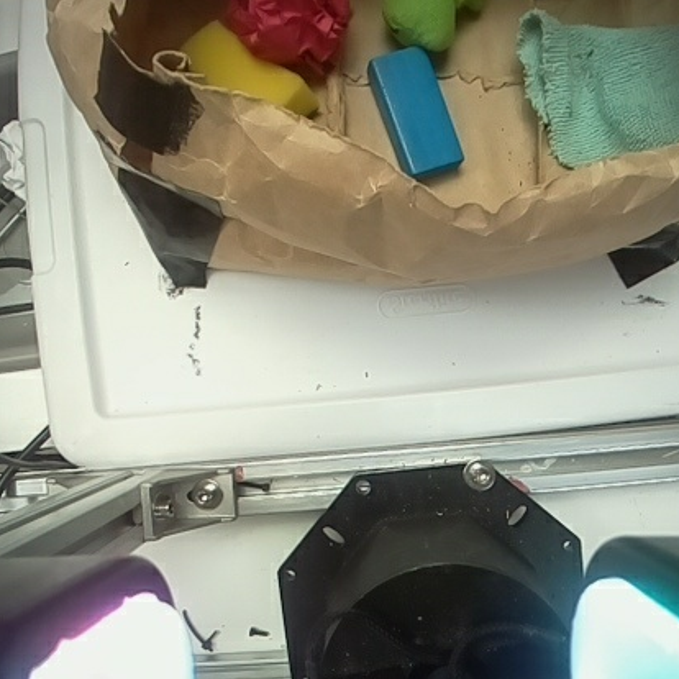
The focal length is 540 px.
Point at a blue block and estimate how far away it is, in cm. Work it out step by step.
Position in the image: (405, 84)
Endpoints: (394, 53), (435, 172)
Span in the image = √((435 − 394)² + (172 − 53)²) = 126 px
True span ≈ 6.7 cm
Depth = focal length × true span / span in the image = 540 × 6.7 / 126 = 28.7 cm
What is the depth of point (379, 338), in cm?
30.2
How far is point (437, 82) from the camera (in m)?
0.279
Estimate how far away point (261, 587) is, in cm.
30.1
